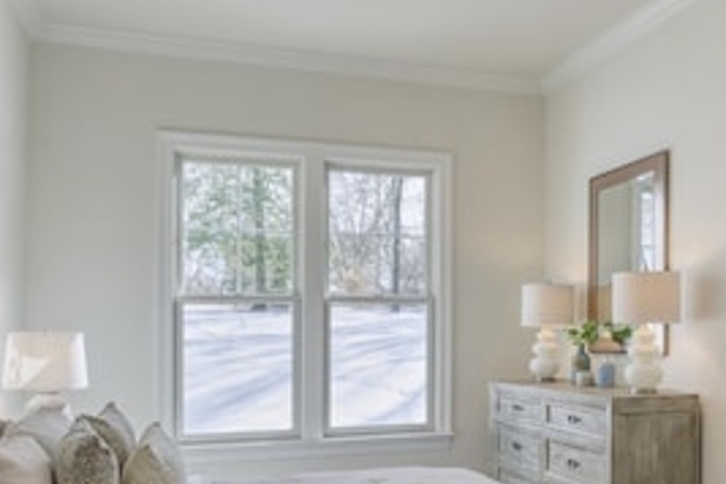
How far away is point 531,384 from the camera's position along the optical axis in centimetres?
435

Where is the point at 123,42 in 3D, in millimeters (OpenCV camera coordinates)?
(-1258, -1053, 4650)

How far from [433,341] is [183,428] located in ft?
5.09

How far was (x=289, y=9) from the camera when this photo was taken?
423 centimetres

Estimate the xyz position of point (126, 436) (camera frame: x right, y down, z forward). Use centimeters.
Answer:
(-74, 62, 260)

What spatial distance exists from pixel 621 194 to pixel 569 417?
4.29ft

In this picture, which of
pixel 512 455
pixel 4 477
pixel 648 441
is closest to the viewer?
pixel 4 477

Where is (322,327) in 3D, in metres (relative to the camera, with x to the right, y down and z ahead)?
(-0.22, 0.52, 4.79)

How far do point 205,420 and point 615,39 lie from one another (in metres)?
3.11

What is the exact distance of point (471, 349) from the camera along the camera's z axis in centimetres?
494

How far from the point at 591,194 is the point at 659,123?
71 cm

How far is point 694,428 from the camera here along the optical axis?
3.48 meters

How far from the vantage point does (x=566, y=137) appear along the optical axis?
494 cm

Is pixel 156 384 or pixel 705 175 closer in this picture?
pixel 705 175

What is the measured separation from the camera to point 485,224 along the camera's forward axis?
16.6 feet

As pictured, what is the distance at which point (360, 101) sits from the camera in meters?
4.96

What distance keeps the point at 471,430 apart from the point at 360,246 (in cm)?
134

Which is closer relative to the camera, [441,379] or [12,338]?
[12,338]

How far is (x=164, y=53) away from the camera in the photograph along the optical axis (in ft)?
15.4

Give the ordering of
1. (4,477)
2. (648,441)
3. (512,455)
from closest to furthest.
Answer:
(4,477) → (648,441) → (512,455)

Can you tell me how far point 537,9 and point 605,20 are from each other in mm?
406

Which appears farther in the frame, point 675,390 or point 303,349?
point 303,349

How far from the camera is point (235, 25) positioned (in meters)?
4.48
